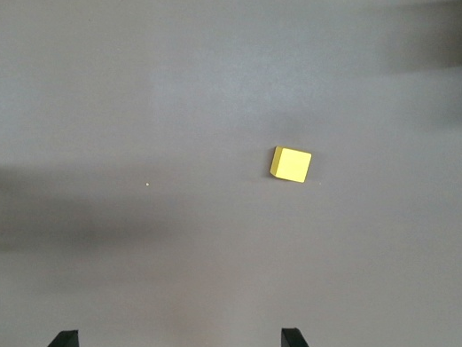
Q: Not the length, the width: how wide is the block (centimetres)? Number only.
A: 6.3
